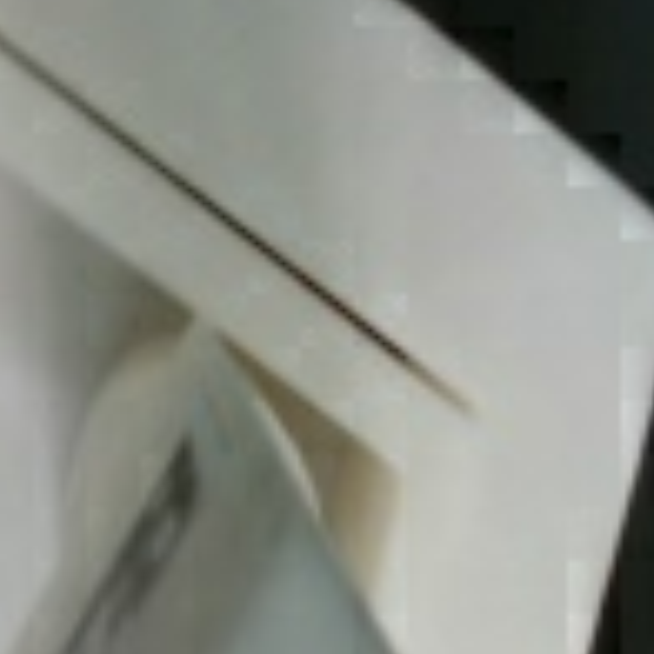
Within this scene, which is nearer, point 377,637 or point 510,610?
point 377,637

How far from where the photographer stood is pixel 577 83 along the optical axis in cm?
15.7

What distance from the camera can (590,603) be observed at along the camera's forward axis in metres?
0.133

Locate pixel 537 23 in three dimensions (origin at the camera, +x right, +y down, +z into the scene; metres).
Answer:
(0.029, -0.024, 0.155)

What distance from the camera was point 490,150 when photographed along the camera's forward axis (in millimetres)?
126

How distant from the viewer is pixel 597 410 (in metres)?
0.131

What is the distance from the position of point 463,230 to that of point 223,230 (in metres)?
0.028

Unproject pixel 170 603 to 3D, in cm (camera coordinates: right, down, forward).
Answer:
(-1.0, 1.0, 6.9)

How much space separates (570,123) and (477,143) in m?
0.037

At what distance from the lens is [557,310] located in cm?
12.9

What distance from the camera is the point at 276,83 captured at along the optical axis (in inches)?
4.71

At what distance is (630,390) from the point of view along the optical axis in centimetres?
13.2

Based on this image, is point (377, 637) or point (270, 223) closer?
point (377, 637)

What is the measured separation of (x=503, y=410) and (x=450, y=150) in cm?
1.9

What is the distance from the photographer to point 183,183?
4.68 inches

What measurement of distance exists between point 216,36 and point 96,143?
0.015 meters

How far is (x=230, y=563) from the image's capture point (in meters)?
0.062

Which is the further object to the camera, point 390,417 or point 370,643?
point 390,417

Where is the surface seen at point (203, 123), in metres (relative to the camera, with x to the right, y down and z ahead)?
(-0.014, -0.013, 0.118)

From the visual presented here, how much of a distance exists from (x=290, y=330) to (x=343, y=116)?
0.049 ft

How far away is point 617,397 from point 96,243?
2.65 inches
